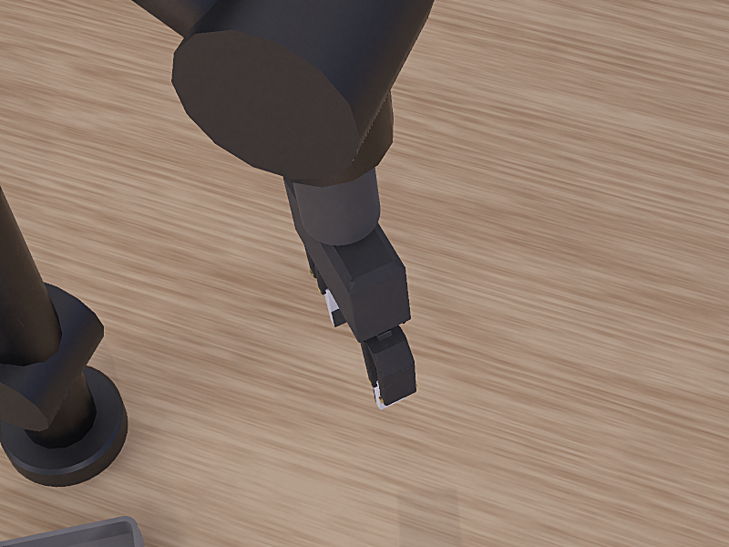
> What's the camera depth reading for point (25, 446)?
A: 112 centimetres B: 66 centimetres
A
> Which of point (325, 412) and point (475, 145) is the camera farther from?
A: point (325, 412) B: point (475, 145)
B
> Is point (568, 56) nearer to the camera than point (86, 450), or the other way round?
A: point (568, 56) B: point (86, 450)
B
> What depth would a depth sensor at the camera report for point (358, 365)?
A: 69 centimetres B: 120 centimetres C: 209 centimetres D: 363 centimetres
B
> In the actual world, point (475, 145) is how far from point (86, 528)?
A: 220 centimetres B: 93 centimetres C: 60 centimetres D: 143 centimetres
C
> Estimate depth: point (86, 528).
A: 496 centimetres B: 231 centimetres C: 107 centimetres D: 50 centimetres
C
